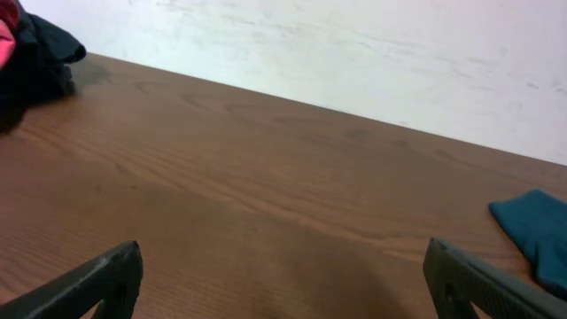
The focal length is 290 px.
Can you tell me the distance from the gripper's fingers to the navy garment at [530, 216]?
~43.2cm
